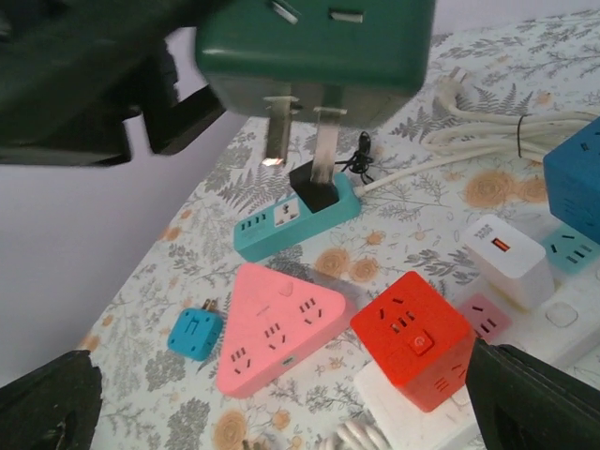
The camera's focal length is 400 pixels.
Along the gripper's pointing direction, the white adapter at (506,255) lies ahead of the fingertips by 15.6 cm.
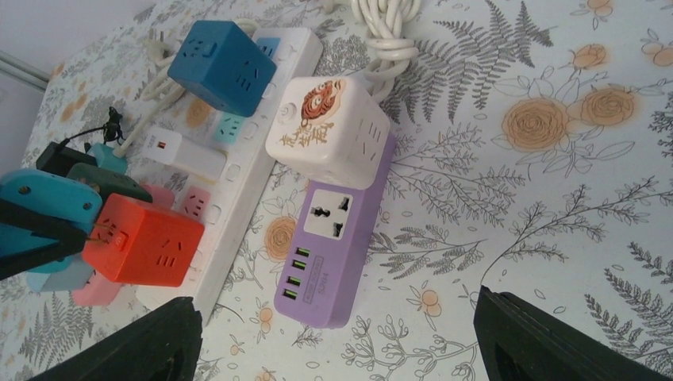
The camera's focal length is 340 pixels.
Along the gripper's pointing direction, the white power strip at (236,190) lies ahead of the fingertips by 20.1 cm.
